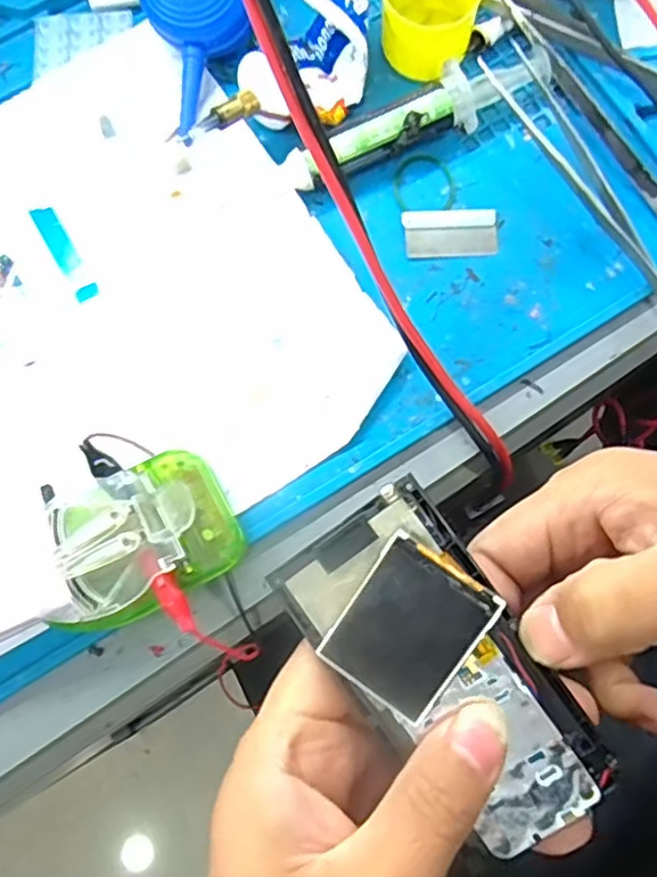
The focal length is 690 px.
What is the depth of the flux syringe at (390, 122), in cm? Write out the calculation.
Opposite edges: (281, 170), (531, 77)
Actual span ≈ 11.2 cm
Span in the image = sqrt((531 - 281)^2 + (170 - 77)^2) = 267 px
Depth = focal length * actual span / span in the image = 690 * 11.2 / 267 = 28.9 cm
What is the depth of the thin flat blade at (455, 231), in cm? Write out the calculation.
Opposite edges: (404, 234), (498, 231)
Actual span ≈ 4.0 cm
Span in the image = sqrt((498 - 404)^2 + (234 - 231)^2) = 94 px
Depth = focal length * actual span / span in the image = 690 * 4.0 / 94 = 29.4 cm
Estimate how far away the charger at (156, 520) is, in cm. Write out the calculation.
Opposite edges: (50, 534), (245, 534)
Actual span ≈ 7.0 cm
Span in the image = 245 - 50 = 195 px
Depth = focal length * actual span / span in the image = 690 * 7.0 / 195 = 24.8 cm
